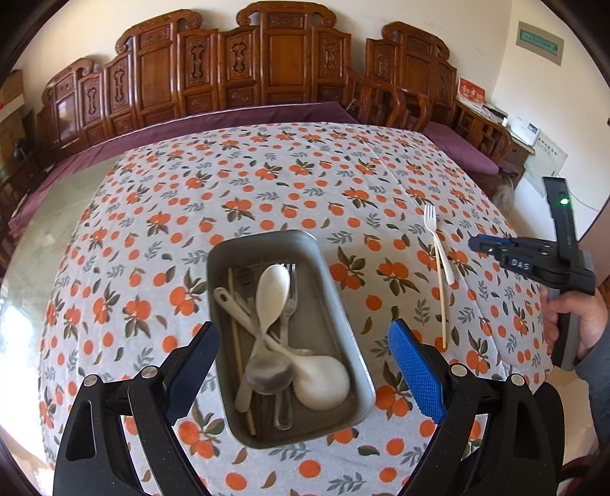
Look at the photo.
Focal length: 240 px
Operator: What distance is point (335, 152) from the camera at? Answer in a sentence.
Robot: Relative to the camera, point (335, 152) sits at a depth of 19.4 inches.
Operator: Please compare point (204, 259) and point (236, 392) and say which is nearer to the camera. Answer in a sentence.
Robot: Weighing point (204, 259) against point (236, 392) for camera distance, the nearer is point (236, 392).
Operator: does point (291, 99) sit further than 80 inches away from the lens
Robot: No
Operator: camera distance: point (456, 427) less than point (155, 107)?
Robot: Yes
